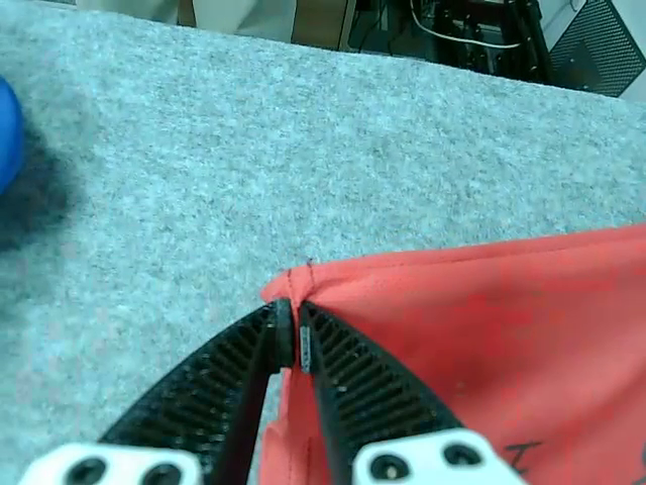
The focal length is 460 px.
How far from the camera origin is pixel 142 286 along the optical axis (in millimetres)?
187

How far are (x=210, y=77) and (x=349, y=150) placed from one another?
87 millimetres

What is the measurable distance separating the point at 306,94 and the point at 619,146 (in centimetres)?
16.8

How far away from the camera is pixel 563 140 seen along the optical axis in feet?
0.798

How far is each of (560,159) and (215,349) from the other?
209 millimetres

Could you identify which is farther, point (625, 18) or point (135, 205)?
point (625, 18)

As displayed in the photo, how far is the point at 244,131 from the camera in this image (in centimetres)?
23.1

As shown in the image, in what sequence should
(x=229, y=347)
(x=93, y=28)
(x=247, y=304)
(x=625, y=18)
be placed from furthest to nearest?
(x=625, y=18) → (x=93, y=28) → (x=247, y=304) → (x=229, y=347)

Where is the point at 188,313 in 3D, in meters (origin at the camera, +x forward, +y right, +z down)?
(0.183, -0.049, 0.031)

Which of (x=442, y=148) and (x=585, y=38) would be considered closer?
(x=442, y=148)

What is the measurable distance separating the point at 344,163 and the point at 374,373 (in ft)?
0.469

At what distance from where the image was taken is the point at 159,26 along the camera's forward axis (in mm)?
266

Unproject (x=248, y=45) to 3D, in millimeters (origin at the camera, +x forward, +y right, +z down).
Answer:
(263, -35, -108)

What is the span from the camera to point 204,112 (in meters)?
0.236

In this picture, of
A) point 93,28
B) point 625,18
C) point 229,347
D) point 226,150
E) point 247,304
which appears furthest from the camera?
point 625,18

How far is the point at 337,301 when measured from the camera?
14.4cm

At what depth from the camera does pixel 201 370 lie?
10.0 centimetres

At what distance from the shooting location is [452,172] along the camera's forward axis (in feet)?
0.745

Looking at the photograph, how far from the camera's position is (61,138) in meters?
0.221

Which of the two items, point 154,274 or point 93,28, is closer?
point 154,274

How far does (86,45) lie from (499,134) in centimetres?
22.8

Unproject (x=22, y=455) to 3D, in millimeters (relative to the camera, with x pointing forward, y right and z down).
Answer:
(154, -97, 74)
